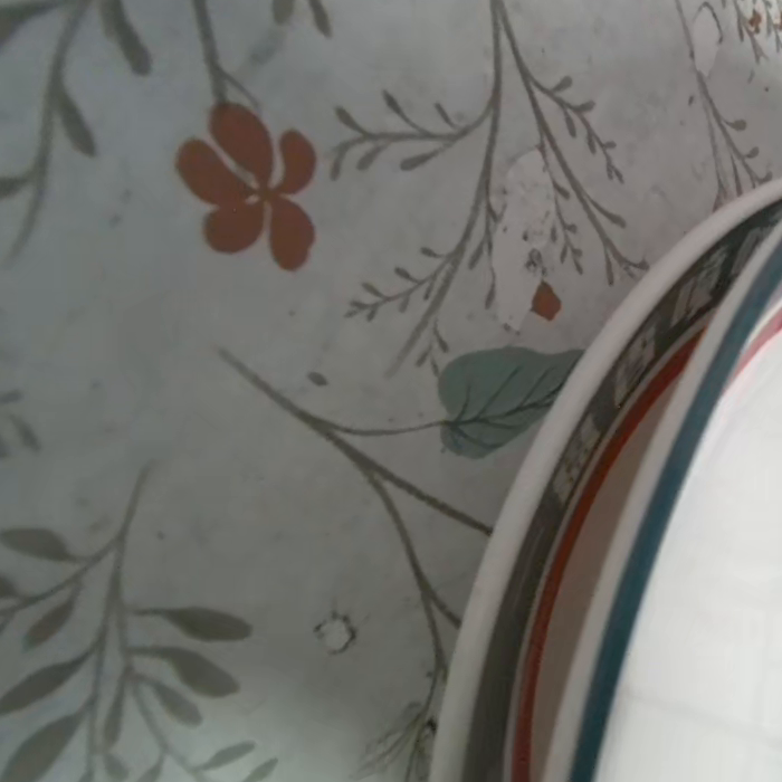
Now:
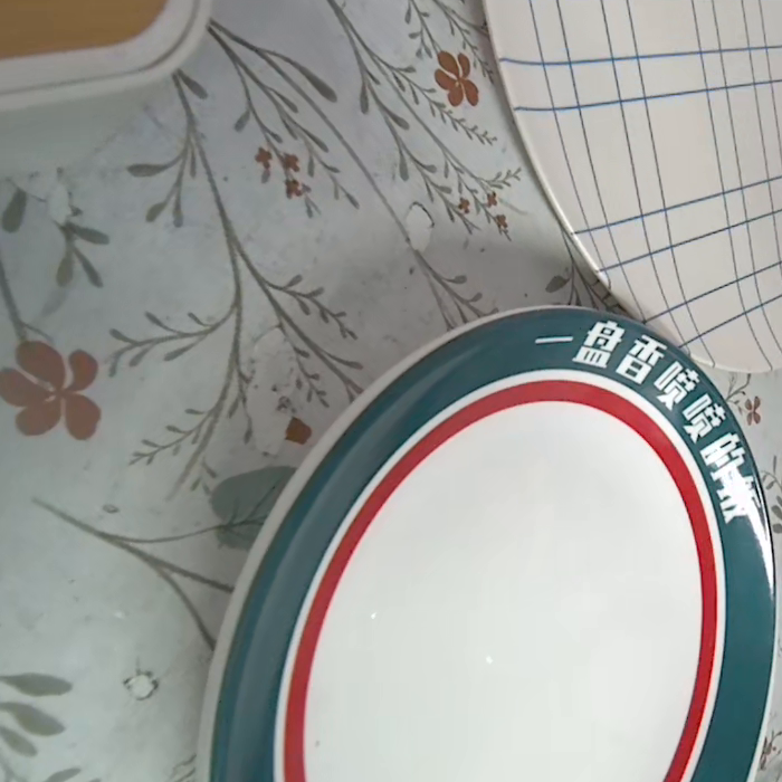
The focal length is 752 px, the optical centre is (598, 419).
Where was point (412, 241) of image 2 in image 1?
[696, 58]
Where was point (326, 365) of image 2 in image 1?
[586, 215]
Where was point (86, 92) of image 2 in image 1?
out of view
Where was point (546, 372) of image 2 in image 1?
out of view
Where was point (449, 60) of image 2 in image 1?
out of view
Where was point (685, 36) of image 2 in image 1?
out of view
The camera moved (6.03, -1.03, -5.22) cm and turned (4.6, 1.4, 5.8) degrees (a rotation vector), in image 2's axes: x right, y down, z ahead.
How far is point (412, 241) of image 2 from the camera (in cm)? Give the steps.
Match in image 1: (696, 58)
Lens distortion: small, but non-square pixels can throw off triangulation
Estimated depth ≈ 20.6 cm
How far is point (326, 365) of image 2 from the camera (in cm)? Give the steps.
Match in image 1: (586, 215)
Lens distortion: small, but non-square pixels can throw off triangulation
Estimated depth ≈ 19.1 cm
